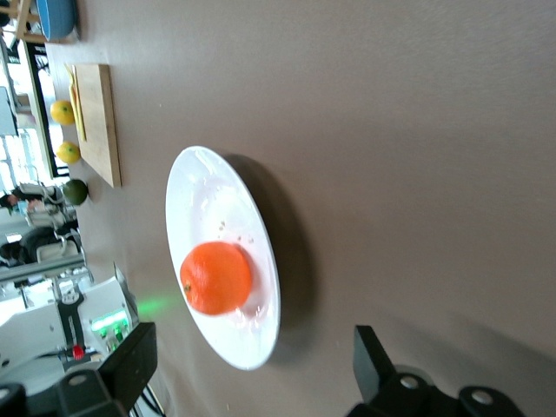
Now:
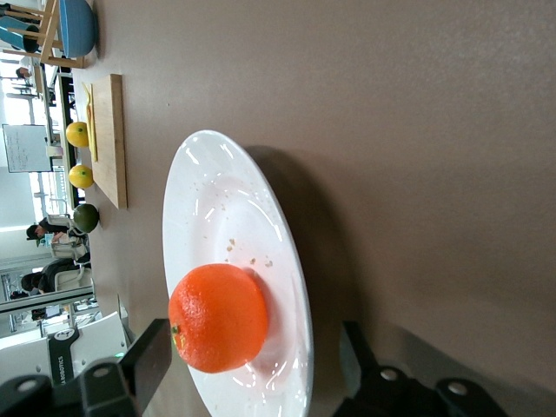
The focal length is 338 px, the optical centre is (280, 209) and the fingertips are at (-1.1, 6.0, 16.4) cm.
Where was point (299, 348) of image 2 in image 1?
[272, 298]
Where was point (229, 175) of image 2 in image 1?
[219, 177]
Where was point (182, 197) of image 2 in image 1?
[181, 189]
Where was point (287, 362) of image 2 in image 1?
[265, 308]
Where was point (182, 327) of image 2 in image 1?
[192, 286]
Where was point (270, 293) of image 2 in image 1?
[253, 261]
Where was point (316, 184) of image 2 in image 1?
[281, 188]
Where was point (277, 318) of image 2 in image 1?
[258, 278]
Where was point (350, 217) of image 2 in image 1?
[303, 212]
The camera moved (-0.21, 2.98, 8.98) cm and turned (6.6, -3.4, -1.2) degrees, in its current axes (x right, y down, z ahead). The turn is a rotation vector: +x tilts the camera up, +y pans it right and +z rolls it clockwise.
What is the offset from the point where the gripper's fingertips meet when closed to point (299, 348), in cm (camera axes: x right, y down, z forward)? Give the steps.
Same point in image 1: (272, 298)
Lens distortion: small
Corrected for the turn = (272, 298) rotated by (-6.6, 3.4, 1.2) degrees = (290, 341)
Parallax in x = 290 - 299 = -9 px, too small to triangulate
Depth by eye ≈ 17.8 cm
Right of the camera = (x - centre x) × depth / focal length = (299 - 280) × 17.8 / 338 = 1.0 cm
Down from the camera = (y - centre y) × depth / focal length = (348 - 209) × 17.8 / 338 = 7.3 cm
From the fingertips = (right, down, depth) - fingertips = (1.0, 7.3, 17.8) - (-1.1, 6.0, 16.4) = (2.1, 1.3, 1.4) cm
Would the fingertips close on that exact spot? maybe
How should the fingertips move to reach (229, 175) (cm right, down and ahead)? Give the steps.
Same point in image 1: (219, 177)
Lens distortion: small
Corrected for the turn = (219, 177) rotated by (-6.6, 3.4, 1.2) degrees = (240, 215)
Parallax in y = 215 - 175 = 40 px
Pixels from centre = 215 - 209 = 6 px
Depth = (focal length × move down - pixels from centre × move ahead) / parallax = (338 × 2.98 - 6 × 8.98) / 40 = (1007.24 - 53.88) / 40 = 953.36 / 40 = 23.8 cm
Right of the camera = (x - centre x) × depth / focal length = (229 - 280) × 23.8 / 338 = -3.6 cm
Down from the camera = (y - centre y) × depth / focal length = (175 - 209) × 23.8 / 338 = -2.4 cm
From the fingertips = (right, down, depth) - fingertips = (-3.6, -2.4, 23.8) - (-1.1, 6.0, 16.4) = (-2.5, -8.4, 7.4) cm
Would the fingertips close on that exact spot? no
